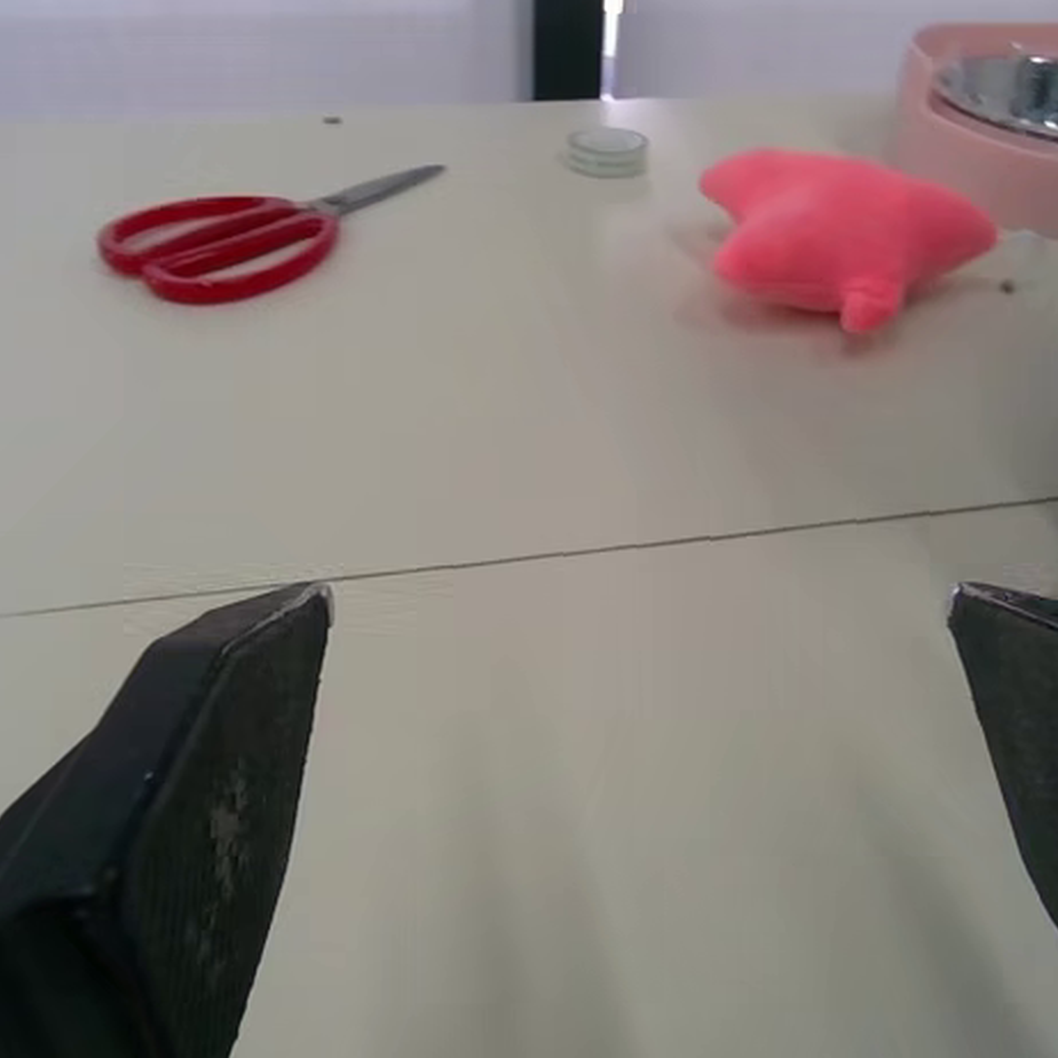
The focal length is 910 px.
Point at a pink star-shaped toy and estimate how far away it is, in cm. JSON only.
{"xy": [832, 232], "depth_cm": 31.9}
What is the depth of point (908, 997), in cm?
14.2
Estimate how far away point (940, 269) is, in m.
0.336
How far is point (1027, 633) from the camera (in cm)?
8.4
